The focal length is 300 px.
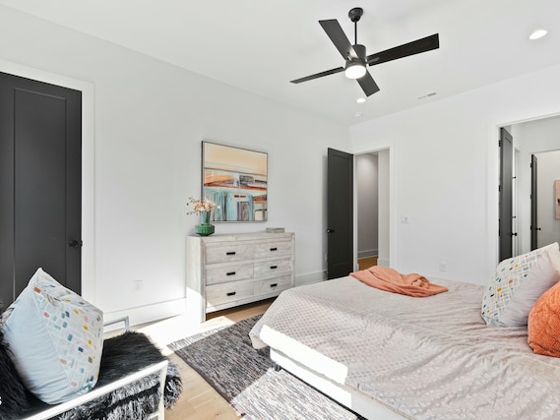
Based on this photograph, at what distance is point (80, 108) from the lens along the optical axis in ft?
9.11

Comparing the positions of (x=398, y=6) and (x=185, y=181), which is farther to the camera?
(x=185, y=181)

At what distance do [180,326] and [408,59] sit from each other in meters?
3.64

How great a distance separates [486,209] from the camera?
12.4 feet

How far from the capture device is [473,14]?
7.85 ft

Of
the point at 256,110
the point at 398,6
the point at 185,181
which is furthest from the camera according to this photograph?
the point at 256,110

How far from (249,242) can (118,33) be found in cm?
244

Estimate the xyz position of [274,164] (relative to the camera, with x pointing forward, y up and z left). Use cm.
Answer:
(433, 66, 8)

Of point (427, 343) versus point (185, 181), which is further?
point (185, 181)

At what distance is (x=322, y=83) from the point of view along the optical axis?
3691mm

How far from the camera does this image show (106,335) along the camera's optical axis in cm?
280

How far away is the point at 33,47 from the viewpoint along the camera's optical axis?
256 centimetres

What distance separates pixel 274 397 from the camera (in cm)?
185

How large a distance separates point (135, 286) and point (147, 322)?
406 mm

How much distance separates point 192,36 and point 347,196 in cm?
338

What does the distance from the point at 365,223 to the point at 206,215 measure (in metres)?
5.20

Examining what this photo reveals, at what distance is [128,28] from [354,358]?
3.20 m

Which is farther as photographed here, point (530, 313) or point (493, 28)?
point (493, 28)

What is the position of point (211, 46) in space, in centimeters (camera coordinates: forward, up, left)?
(294, 161, 68)

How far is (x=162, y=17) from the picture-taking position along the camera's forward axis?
2511 mm

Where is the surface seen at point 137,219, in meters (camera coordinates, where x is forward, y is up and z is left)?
(3.09, -0.10, 1.47)

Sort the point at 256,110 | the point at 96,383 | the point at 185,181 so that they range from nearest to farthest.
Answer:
1. the point at 96,383
2. the point at 185,181
3. the point at 256,110

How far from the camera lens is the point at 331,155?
15.9 feet
